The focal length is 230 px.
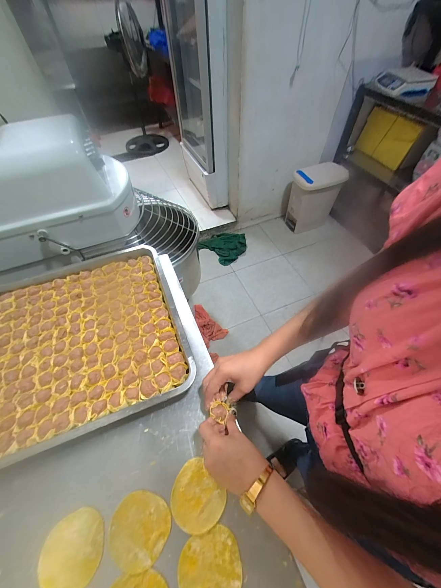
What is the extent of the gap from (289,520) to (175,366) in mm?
262

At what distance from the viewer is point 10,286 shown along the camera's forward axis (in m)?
0.546

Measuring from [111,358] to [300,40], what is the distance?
146.1cm

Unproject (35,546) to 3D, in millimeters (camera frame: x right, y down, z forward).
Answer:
(-256, 348, 322)

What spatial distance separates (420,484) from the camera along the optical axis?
144 millimetres

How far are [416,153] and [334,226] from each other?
0.581 metres

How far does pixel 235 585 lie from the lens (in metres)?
0.298

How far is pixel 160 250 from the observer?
870mm

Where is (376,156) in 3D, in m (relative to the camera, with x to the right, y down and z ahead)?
(0.978, -0.861, 1.461)

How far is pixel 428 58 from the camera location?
4.121ft

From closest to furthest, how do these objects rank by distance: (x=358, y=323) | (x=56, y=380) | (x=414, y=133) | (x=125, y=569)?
(x=358, y=323)
(x=125, y=569)
(x=56, y=380)
(x=414, y=133)

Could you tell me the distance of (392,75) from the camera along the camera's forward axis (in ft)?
4.194

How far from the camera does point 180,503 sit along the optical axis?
34.6 cm

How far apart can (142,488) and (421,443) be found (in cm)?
38.3

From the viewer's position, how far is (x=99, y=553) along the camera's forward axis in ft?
1.040

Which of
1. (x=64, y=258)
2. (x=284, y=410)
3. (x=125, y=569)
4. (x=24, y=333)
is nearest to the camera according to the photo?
(x=125, y=569)

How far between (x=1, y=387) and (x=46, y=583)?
292mm

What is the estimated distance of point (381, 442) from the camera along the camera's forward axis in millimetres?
187

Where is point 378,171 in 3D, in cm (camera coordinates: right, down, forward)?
(98.1, -76.2, 145.0)

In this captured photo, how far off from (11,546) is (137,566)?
179mm

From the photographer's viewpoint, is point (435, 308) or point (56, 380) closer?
point (435, 308)

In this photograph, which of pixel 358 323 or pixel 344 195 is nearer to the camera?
pixel 358 323

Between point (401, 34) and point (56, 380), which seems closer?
point (56, 380)
